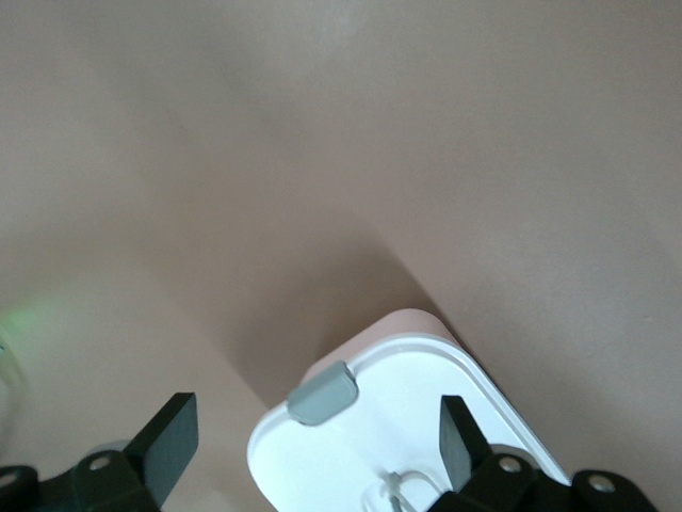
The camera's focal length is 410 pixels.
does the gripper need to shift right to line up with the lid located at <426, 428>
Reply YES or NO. YES
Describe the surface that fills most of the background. A plain, smooth beige surface
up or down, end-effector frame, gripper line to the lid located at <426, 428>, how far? 3.7 inches down
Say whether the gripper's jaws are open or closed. The gripper's jaws are open.
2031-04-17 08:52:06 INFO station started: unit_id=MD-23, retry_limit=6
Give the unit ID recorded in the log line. MD-23
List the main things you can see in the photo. Two black gripper fingers and a white-topped container with a grey clip
